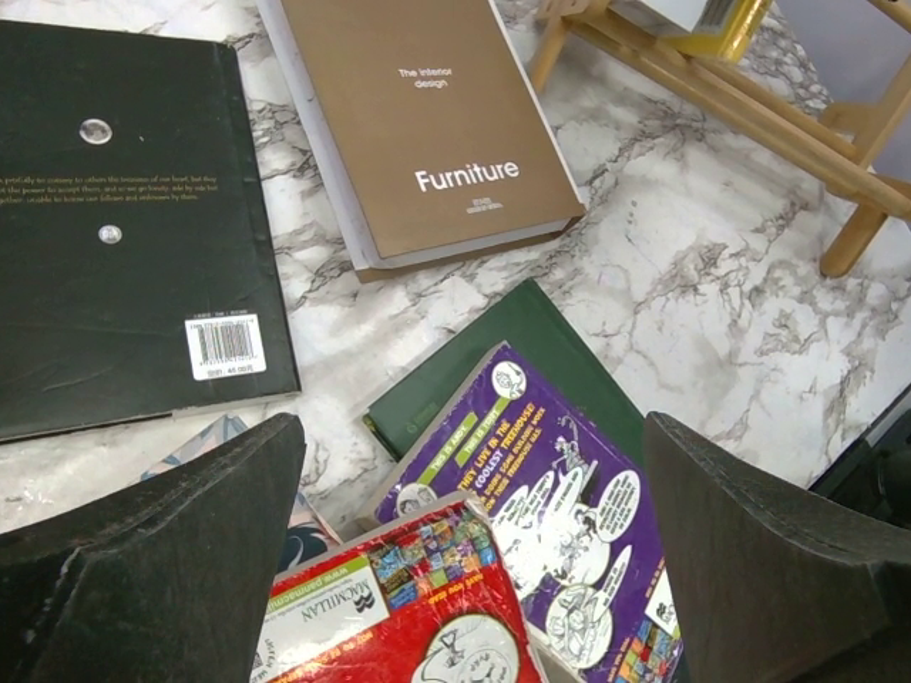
Is the purple cartoon-cover book at [514, 448] past the 34 centimetres mark from the gripper's fingertips when measured in a straight line? Return a boolean.
False
So in this shot, is the black book at [103, 309] right or left of the red cartoon-cover book at [392, 612]?
Left
Using the yellow book at [728, 39] as the anchor, say whether the black book at [103, 309] is right or left of it in the image.
Left
Looking at this image, if the gripper moves 20 centimetres forward, will the fingertips stop short of the yellow book at [728, 39]? Return a boolean.
True
